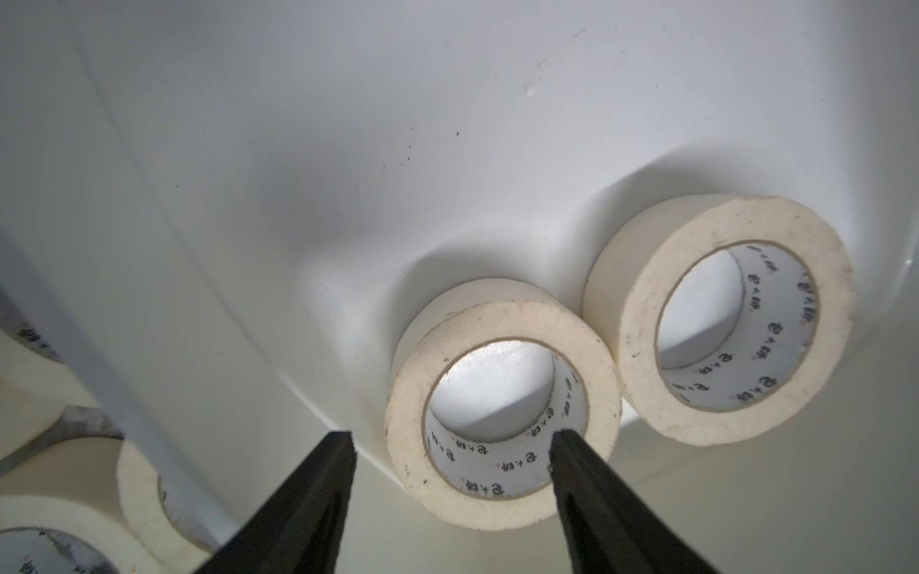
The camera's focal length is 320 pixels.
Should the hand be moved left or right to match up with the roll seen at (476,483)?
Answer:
right
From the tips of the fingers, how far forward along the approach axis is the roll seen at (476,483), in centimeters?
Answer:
3.9
